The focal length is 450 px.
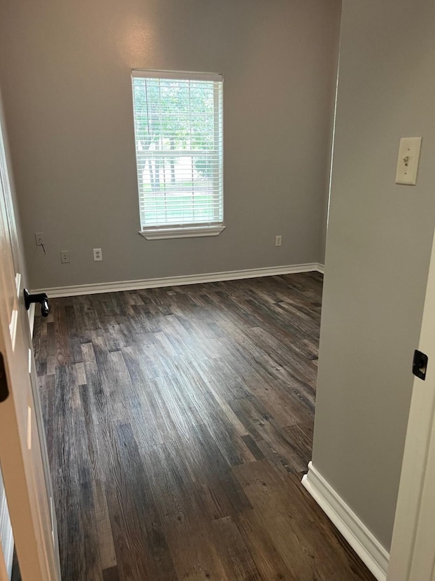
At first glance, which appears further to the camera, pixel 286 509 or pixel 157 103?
pixel 157 103

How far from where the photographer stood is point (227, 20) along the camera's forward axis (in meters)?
4.17

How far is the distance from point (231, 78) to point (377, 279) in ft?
11.8

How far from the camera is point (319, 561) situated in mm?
1526

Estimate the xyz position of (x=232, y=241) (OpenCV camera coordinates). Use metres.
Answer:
(0.16, -0.53, 4.80)

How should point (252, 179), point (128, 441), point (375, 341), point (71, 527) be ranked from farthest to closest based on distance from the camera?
point (252, 179), point (128, 441), point (71, 527), point (375, 341)

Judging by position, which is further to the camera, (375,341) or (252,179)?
(252,179)

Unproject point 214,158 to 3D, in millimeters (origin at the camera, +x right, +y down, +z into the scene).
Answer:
(-32, -1337, 4525)

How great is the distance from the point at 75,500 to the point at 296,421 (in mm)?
1134

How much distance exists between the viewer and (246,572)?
1.49m

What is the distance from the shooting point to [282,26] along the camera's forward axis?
14.3ft

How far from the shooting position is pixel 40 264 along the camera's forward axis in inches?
166

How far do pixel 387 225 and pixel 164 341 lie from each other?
2.30 m

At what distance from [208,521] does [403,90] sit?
160cm

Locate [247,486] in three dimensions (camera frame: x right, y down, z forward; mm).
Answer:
(129, 828, 1879)

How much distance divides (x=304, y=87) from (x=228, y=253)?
189 cm

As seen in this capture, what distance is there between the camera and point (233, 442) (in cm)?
217

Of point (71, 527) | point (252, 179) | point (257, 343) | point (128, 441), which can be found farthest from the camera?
point (252, 179)

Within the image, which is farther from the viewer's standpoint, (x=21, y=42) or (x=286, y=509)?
(x=21, y=42)

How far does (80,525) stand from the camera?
1.69m

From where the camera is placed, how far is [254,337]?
3399 millimetres

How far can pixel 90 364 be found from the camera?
300cm

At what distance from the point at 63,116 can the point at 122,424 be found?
9.55 ft
